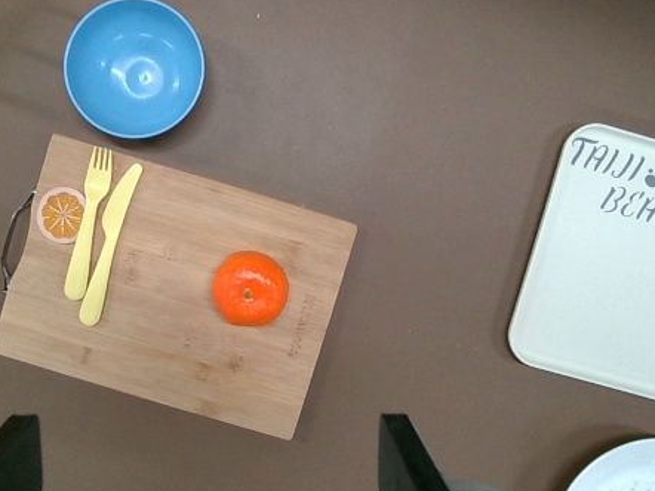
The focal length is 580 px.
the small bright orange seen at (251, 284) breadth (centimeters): 7
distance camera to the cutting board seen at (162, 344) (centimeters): 60
